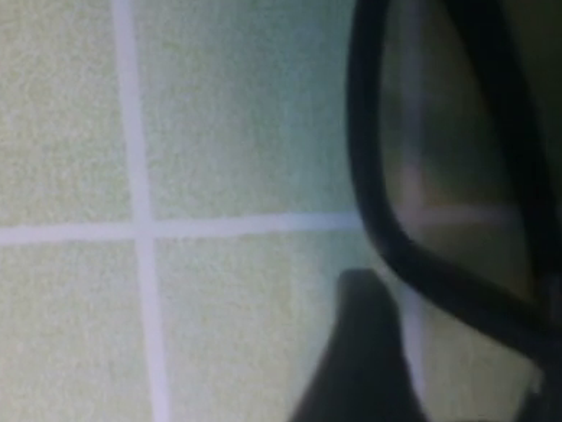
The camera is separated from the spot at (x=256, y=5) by 11.7 cm.
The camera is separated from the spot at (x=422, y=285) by 12.9 cm.
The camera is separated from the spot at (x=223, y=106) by 12.2 cm.
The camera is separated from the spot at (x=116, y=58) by 12.0 cm.
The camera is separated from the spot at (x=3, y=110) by 12.2 cm.
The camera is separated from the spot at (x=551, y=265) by 12.9 cm.
